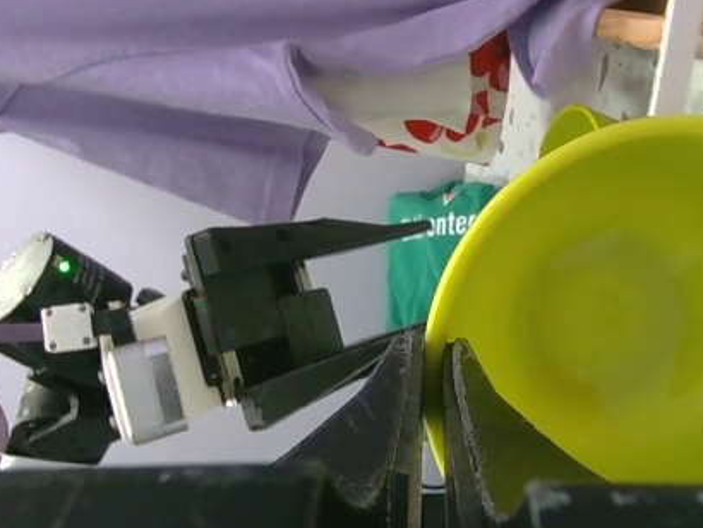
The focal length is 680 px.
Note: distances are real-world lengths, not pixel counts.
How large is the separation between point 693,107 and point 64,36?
1.173ft

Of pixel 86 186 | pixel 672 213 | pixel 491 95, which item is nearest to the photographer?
pixel 672 213

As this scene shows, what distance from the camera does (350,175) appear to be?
86.6 cm

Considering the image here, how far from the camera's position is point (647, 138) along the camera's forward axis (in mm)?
128

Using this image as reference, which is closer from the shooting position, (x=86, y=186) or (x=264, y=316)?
(x=264, y=316)

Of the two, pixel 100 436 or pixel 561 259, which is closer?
pixel 561 259

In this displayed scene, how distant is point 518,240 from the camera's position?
15.6 cm

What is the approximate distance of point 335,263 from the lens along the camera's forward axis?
900 mm

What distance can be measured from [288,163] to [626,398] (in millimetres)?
324

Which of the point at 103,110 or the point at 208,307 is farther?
the point at 103,110

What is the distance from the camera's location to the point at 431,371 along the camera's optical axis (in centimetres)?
13.1

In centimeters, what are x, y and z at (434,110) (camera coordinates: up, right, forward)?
(10.4, 5.7, 45.6)

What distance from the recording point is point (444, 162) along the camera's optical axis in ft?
2.857

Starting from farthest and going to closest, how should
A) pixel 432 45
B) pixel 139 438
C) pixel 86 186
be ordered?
pixel 86 186 → pixel 432 45 → pixel 139 438

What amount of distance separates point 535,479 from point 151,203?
80.3 cm

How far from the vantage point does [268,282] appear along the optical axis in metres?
0.363

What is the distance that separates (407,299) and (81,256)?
18.21 inches

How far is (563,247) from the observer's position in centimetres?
16.4

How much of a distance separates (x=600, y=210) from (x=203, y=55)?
0.976 feet

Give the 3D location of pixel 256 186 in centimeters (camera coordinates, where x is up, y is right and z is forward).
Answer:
(5.1, -6.1, 45.7)

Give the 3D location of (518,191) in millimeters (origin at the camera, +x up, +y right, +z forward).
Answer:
(15, 33, 132)

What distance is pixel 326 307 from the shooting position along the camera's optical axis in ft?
1.291

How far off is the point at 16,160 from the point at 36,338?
0.495 metres
